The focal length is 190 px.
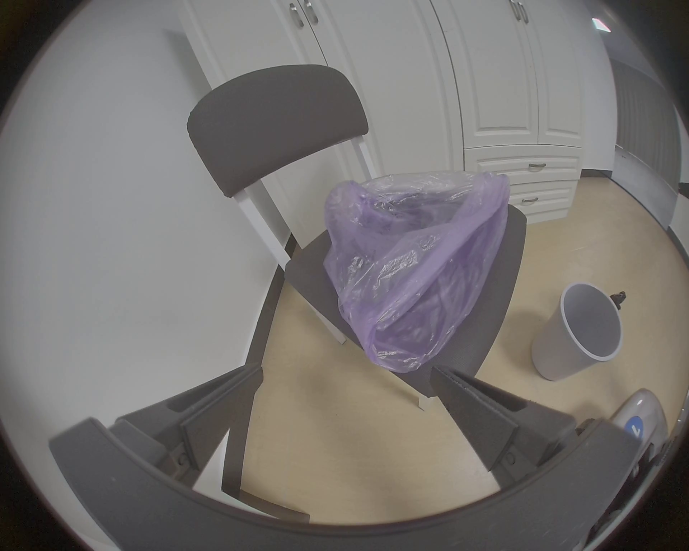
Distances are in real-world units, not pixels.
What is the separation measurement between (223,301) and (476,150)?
1.142 meters

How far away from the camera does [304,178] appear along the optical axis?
0.665 m

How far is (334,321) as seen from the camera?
0.838ft

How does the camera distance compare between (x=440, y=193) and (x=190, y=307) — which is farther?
(x=190, y=307)

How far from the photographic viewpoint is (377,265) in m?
0.168

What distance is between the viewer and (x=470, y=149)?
21.06 inches

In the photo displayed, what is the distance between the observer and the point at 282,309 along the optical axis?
0.923m

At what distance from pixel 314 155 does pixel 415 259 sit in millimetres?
638

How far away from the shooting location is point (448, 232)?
0.180m

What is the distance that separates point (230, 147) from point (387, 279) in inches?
12.56

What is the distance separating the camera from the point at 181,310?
46.9 cm

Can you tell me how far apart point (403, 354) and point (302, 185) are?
728mm

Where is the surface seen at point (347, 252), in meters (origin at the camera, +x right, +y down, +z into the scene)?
(0.004, -0.025, 0.196)

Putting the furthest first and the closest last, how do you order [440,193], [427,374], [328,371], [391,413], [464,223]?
[328,371], [391,413], [440,193], [464,223], [427,374]

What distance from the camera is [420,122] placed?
0.496 m

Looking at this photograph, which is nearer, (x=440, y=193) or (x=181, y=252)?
(x=440, y=193)

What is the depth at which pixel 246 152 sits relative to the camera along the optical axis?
0.256 m

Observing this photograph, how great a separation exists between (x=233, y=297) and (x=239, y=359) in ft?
0.820

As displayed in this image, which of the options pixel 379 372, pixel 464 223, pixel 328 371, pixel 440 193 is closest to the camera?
pixel 464 223

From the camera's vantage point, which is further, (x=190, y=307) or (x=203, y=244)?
(x=203, y=244)

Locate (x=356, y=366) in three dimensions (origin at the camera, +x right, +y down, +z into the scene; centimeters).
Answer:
(4.3, 31.6, 61.1)

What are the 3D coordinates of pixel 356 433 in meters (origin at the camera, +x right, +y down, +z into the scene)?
(0.037, 0.476, 0.454)

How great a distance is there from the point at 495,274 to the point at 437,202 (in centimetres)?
17.3
